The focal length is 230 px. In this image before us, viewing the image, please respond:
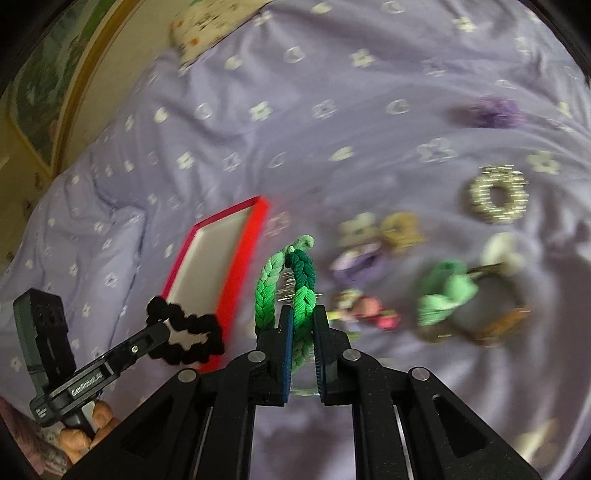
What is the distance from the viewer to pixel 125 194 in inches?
25.36

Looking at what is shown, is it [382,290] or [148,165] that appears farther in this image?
[148,165]

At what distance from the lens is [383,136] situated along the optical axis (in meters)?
0.288

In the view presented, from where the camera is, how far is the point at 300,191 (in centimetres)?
33.5

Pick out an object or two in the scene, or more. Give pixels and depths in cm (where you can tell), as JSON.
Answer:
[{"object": "scrunchie", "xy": [184, 332]}, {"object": "bedspread", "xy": [332, 74], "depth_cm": 35.0}, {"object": "purple puff", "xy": [495, 110]}, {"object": "box", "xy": [236, 266], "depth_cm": 30.0}, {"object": "pearl ring", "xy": [497, 195]}, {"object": "green tie", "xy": [443, 291]}]

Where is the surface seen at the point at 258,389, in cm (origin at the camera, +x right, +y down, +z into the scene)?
(-1.5, 4.8, 6.8)

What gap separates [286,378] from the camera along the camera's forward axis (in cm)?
7.4

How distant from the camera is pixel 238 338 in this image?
0.804 feet

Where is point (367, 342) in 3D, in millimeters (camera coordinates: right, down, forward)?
(52, 70, 163)

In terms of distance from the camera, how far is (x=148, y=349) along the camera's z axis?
0.490ft

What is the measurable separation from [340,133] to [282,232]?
0.204m

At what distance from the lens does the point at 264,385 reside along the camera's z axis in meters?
0.070

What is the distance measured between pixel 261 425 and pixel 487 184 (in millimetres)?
308

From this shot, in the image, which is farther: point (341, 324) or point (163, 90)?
point (163, 90)

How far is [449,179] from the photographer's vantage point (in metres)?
0.191

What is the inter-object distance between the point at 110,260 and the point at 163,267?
277 millimetres

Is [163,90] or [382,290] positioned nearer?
[382,290]

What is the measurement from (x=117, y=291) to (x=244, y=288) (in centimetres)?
58.0
